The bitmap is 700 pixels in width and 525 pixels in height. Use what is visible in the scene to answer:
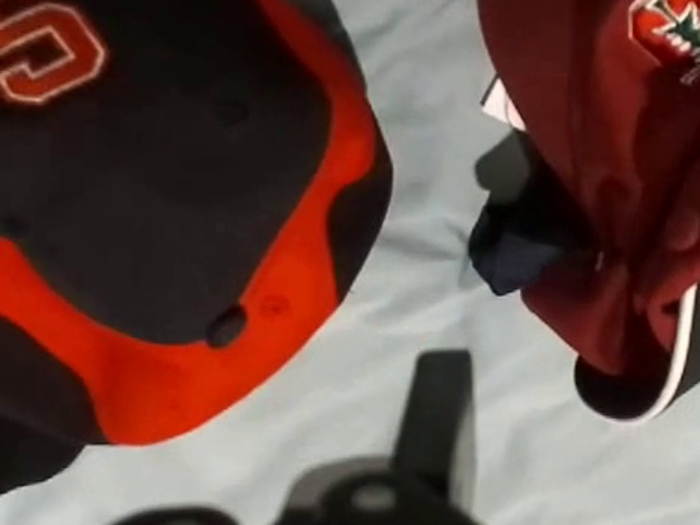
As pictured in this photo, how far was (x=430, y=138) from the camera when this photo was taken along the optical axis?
47.6 centimetres

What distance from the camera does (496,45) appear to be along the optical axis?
44.3cm

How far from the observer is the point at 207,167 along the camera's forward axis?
13.46 inches

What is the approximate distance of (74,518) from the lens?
1.917 feet

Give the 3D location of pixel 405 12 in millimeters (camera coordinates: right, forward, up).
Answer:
(23, 441, 99)

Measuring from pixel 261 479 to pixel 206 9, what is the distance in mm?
295

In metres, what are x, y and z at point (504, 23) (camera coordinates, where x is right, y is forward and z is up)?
(0.061, 0.432, 0.094)

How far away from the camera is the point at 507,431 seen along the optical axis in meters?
0.587

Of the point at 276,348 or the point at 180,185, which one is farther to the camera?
the point at 276,348

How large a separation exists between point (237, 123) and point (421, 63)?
0.436 ft

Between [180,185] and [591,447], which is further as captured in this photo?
[591,447]

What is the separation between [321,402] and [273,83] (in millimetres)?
242

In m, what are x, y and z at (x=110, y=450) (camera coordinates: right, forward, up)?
(-0.112, 0.562, -0.091)

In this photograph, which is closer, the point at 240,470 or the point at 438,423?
the point at 438,423

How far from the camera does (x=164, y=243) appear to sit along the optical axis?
34.6cm

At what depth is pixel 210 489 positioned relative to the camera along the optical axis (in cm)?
58.6

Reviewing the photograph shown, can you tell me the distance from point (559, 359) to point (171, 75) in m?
0.296

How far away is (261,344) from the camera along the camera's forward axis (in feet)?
1.401

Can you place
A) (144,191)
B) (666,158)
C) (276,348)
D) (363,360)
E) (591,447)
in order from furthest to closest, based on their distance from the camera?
1. (591,447)
2. (363,360)
3. (276,348)
4. (666,158)
5. (144,191)

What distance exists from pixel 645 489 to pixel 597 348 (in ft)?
0.858

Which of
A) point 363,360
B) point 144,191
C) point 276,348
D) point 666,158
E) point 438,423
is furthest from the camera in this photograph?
point 363,360

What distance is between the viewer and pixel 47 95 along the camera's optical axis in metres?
0.324

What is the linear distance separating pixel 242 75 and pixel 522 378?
0.276 meters
